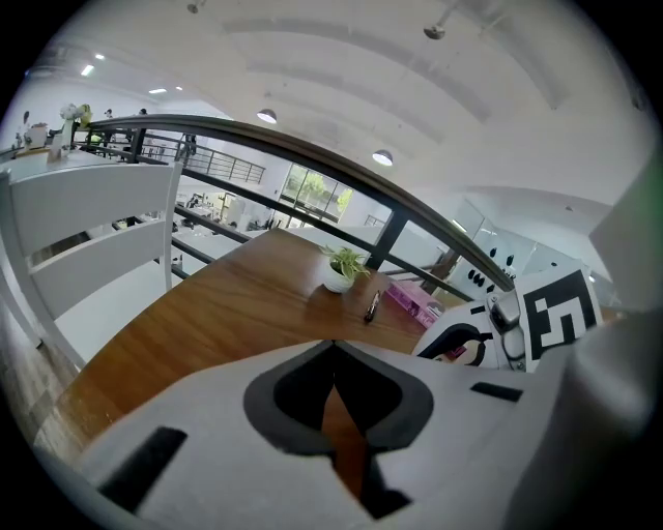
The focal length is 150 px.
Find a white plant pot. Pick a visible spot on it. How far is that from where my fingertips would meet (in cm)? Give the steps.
Where the fingertips would meet: at (341, 333), depth ≈ 11.0 cm
White plant pot: at (335, 282), depth ≈ 27.0 cm
Ahead = object depth - fingertip depth = 27.0 - 11.0 = 16.0 cm
Right of the fingertips ≈ -0.1 cm
Down from the fingertips ≈ -1.8 cm
Total distance = √(ahead² + right² + down²) = √(16.0² + (-0.1)² + (-1.8)²) = 16.1 cm
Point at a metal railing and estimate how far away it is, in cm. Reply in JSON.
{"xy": [406, 208], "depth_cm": 49.8}
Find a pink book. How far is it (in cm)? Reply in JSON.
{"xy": [410, 297], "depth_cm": 36.1}
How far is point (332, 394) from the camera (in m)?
0.125
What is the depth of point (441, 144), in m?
2.813
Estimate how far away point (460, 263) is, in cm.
330.1
